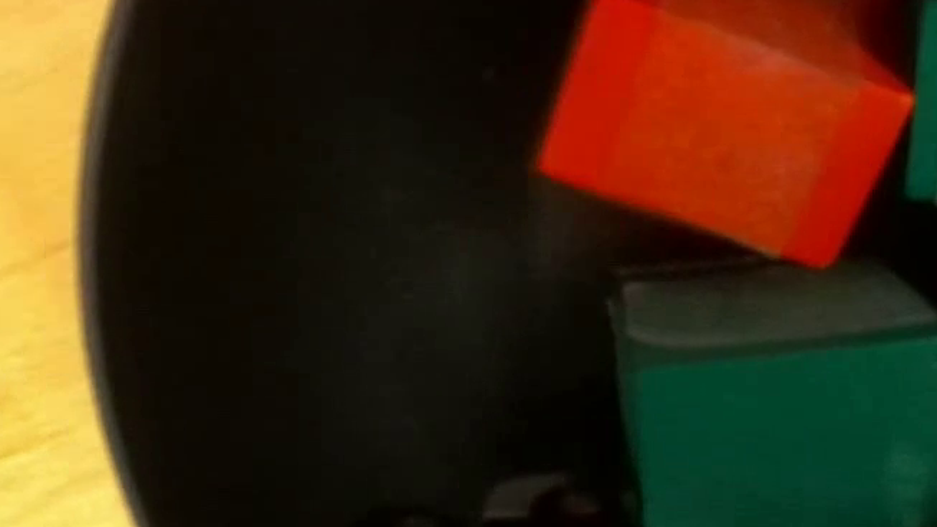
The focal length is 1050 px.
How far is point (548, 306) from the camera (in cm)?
17.5
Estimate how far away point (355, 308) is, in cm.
16.1
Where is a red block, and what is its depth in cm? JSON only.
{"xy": [736, 98], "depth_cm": 12.0}
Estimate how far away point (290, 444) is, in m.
0.155
